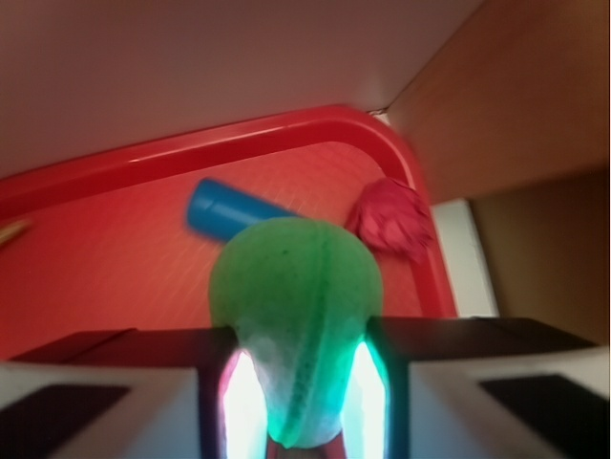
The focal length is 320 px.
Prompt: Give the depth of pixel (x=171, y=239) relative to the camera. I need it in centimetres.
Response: 20.2 centimetres

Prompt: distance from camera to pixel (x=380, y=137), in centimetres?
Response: 20.9 centimetres

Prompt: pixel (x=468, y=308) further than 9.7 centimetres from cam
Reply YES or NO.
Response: YES

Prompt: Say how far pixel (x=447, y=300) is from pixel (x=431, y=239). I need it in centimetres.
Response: 4.3 centimetres

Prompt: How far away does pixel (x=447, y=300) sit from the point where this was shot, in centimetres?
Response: 20.2 centimetres

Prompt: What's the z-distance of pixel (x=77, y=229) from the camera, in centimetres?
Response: 19.4 centimetres

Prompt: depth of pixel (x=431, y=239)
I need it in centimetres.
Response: 19.6 centimetres

